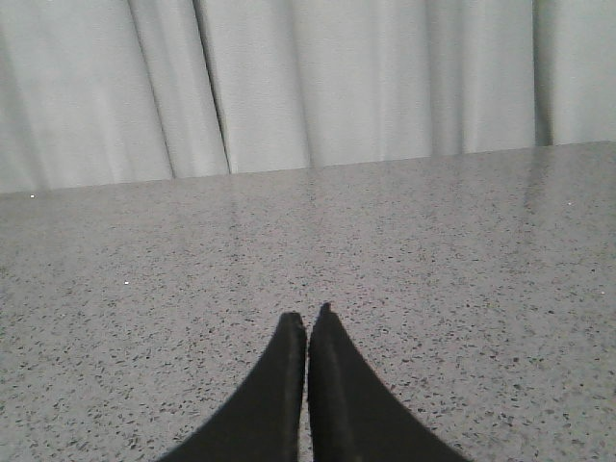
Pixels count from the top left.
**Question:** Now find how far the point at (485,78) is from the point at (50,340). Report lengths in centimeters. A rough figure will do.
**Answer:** 52

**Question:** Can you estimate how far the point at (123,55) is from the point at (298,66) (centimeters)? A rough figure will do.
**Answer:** 20

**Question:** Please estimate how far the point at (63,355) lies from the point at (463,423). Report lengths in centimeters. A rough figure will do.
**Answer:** 22

